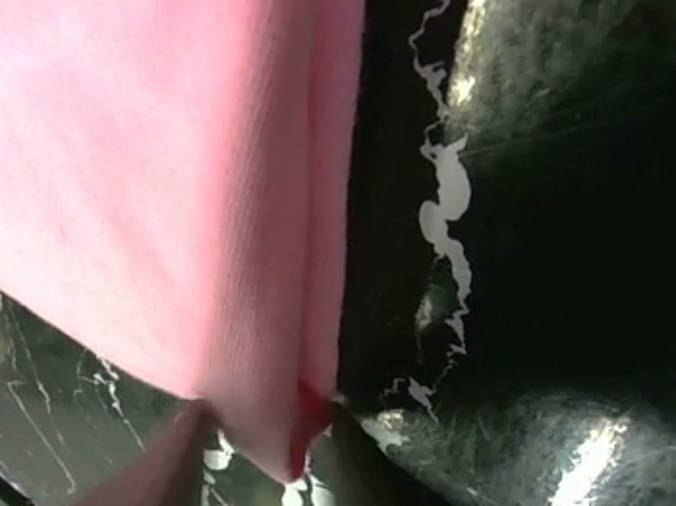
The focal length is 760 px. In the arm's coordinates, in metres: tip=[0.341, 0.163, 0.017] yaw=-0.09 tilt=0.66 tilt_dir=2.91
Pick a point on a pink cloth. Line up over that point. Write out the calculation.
Pink cloth: pixel (76, 53)
Spot straight below the gripper: (265, 411)
Gap right in the picture ≈ -0.022 m
Gap up in the picture ≈ 0.072 m
Picture right, in the arm's axes = (cos(yaw), sin(yaw)) = (cos(-0.09), sin(-0.09)) = (0.996, -0.090)
Picture up, in the arm's axes = (-sin(yaw), cos(yaw)) = (0.090, 0.996)
Move = gap right · picture right + gap up · picture up = -0.022 · (0.996, -0.090) + 0.072 · (0.090, 0.996) = (-0.015, 0.074) m
Target = tip + move = (0.341, 0.163) + (-0.015, 0.074) = (0.326, 0.237) m
Length of the move = √((-0.015)² + 0.074²) = 0.076 m
Lined up already (within 0.02 m)? 0.076 ≥ 0.02, so no
